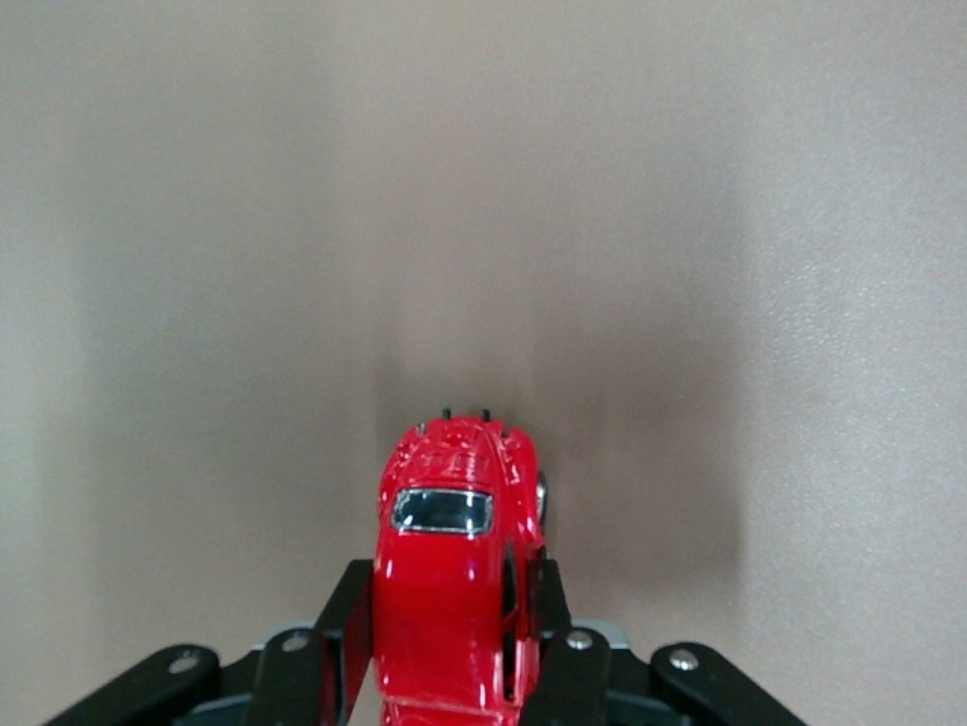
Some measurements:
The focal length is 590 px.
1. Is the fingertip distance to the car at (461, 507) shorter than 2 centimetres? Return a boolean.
False
